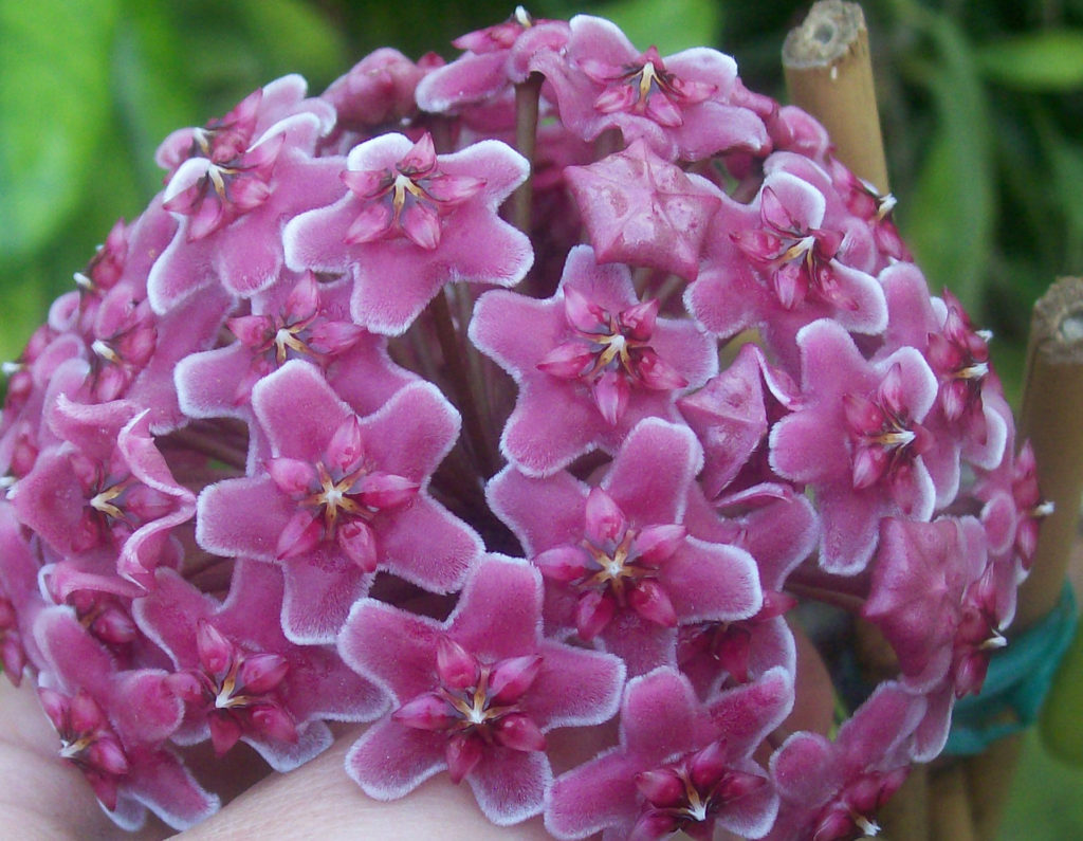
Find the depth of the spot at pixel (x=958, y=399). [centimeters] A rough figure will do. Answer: Close to 11 cm.
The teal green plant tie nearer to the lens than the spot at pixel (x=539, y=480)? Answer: no
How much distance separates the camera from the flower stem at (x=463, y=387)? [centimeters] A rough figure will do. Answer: Its depth is about 11 cm.
